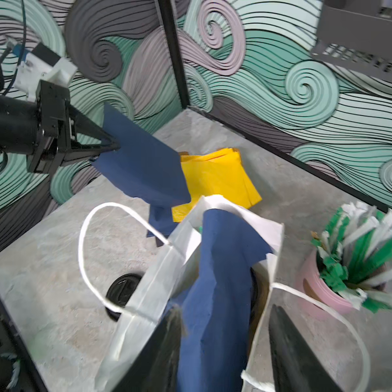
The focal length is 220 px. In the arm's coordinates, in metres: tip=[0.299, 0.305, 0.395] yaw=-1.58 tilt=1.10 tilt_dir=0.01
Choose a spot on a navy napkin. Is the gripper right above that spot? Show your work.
Navy napkin: pixel (145, 162)
Going straight down, the gripper lands at: (228, 347)
Error right in the picture ~ -0.134 m
Error up in the picture ~ 0.246 m
Picture right, in the arm's axes = (cos(yaw), sin(yaw)) = (cos(-1.58), sin(-1.58)) = (-0.009, -1.000)
Picture up, in the arm's axes = (-sin(yaw), cos(yaw)) = (1.000, -0.009)
Move = error right * picture right + error up * picture up = -0.134 * (-0.009, -1.000) + 0.246 * (1.000, -0.009) = (0.247, 0.132) m
New position = tip + move = (0.299, 0.305) + (0.247, 0.132) = (0.546, 0.437) m
Distance to move = sqrt(0.247**2 + 0.132**2) = 0.280 m
Lined up (within 0.02 m)? 0.280 >= 0.02, so no
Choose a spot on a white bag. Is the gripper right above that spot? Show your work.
White bag: pixel (257, 220)
Going straight down, the gripper lands at: (228, 347)
Error right in the picture ~ 0.040 m
Error up in the picture ~ 0.118 m
Picture right, in the arm's axes = (cos(yaw), sin(yaw)) = (cos(-1.58), sin(-1.58)) = (-0.009, -1.000)
Picture up, in the arm's axes = (-sin(yaw), cos(yaw)) = (1.000, -0.009)
Move = error right * picture right + error up * picture up = 0.040 * (-0.009, -1.000) + 0.118 * (1.000, -0.009) = (0.118, -0.041) m
New position = tip + move = (0.299, 0.305) + (0.118, -0.041) = (0.417, 0.264) m
Distance to move = sqrt(0.118**2 + (-0.041)**2) = 0.125 m
Lined up (within 0.02 m)? 0.125 >= 0.02, so no
